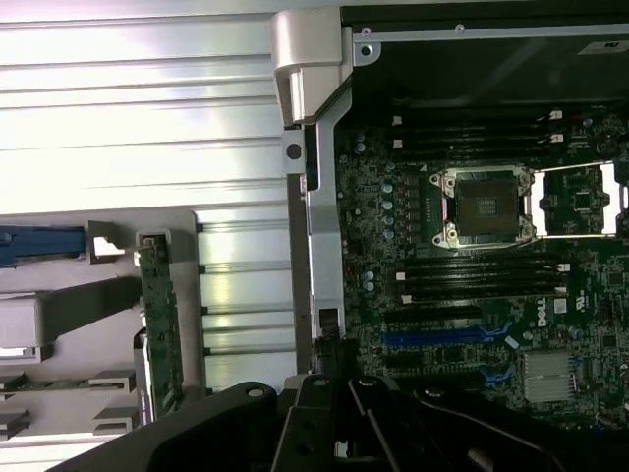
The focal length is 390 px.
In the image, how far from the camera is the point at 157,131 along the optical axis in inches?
14.51

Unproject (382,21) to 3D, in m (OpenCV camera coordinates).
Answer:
(0.037, -0.116, 0.202)

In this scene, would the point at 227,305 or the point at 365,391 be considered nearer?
the point at 365,391

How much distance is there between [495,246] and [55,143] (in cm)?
42.9

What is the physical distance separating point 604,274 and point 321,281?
1.020ft

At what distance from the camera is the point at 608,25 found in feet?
0.680

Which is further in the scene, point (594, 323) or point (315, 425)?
point (594, 323)

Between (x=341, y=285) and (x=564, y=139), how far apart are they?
291 millimetres

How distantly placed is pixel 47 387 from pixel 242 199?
245mm

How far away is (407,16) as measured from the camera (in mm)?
202

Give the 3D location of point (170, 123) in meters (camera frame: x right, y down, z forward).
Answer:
(-0.137, -0.112, 0.369)

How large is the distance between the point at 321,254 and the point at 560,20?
18.0 cm

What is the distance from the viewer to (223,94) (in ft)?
1.206

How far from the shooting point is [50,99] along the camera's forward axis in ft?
1.207

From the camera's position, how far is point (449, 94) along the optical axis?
328 mm

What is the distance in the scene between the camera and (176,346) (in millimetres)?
344

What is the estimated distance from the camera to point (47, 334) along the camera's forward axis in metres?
0.231

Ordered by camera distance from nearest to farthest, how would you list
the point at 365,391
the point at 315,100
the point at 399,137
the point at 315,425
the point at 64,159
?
the point at 315,425, the point at 365,391, the point at 315,100, the point at 399,137, the point at 64,159

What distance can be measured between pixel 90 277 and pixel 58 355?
0.081m

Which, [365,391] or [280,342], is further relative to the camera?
[280,342]

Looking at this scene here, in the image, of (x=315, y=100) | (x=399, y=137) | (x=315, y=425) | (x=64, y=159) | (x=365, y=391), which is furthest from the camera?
(x=64, y=159)

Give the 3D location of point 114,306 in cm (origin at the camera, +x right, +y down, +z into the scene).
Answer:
(-16.9, 5.6, 32.6)

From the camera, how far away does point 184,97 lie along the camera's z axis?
1.207 feet
